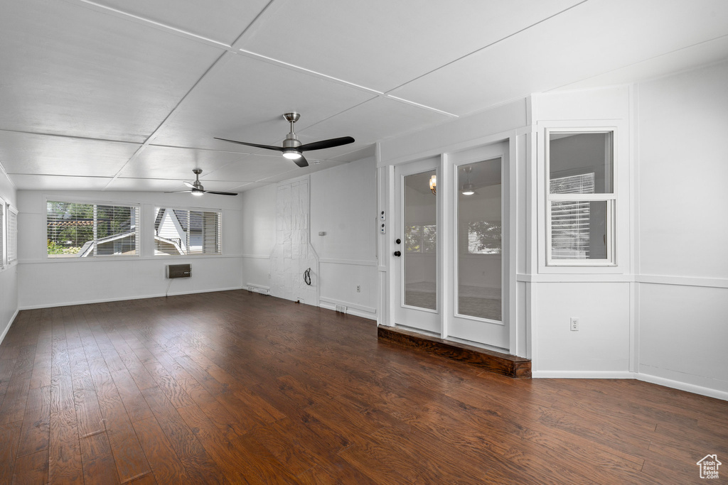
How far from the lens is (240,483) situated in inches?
75.3

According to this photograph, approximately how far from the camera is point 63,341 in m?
4.75

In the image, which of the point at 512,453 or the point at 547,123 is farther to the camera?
the point at 547,123

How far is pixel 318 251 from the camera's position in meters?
7.25

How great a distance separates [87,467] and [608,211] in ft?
14.0

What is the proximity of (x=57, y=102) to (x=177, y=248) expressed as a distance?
21.1ft

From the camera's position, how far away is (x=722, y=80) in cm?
291

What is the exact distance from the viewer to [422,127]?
14.3 feet

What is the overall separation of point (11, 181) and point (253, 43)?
6.37 metres

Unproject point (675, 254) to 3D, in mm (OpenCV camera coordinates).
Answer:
(2623, 102, 3104)

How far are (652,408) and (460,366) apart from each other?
1.53 meters

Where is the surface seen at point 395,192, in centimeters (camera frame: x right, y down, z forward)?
(42, -66, 484)

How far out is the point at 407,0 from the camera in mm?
2020

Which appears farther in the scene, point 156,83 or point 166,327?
point 166,327

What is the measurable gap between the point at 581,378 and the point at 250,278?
803 cm

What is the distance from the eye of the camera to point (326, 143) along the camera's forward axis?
3.71m

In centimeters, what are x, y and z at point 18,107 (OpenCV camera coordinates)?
(-298, -117, 318)

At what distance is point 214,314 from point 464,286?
4.54 metres

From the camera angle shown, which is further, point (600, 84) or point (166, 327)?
point (166, 327)

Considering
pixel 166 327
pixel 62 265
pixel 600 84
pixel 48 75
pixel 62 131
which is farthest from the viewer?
pixel 62 265

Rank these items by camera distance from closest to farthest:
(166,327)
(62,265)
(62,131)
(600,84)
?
(600,84) < (62,131) < (166,327) < (62,265)

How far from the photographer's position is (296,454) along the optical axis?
2176 mm

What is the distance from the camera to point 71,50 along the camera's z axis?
93.3 inches
